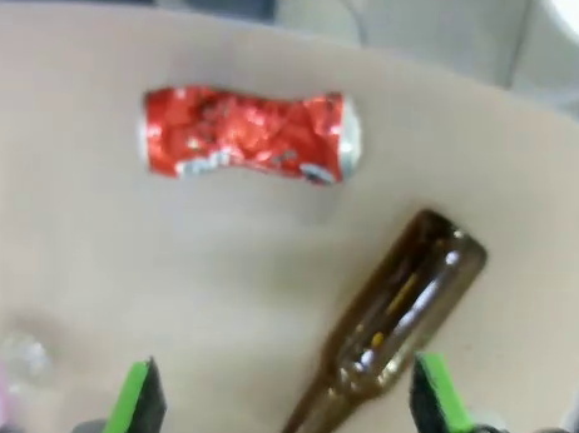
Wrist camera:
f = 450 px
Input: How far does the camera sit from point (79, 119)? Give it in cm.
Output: 29.5 centimeters
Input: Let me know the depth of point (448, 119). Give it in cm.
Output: 29.3 centimeters
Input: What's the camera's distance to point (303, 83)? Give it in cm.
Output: 29.3 centimeters
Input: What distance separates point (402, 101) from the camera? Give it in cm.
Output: 29.3 centimeters
